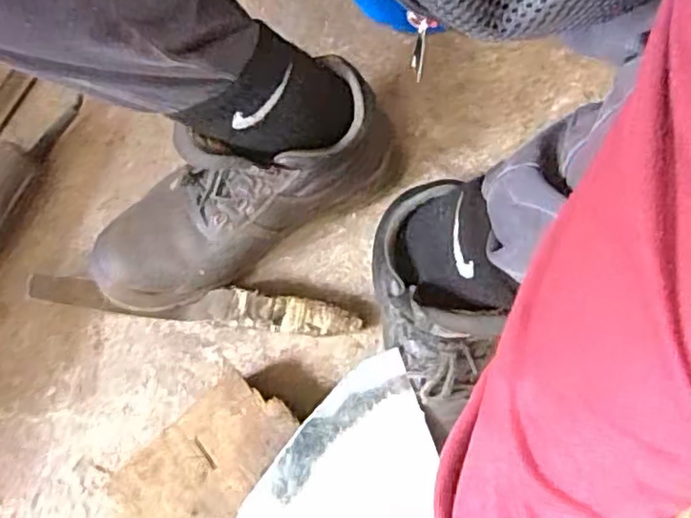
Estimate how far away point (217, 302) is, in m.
0.587
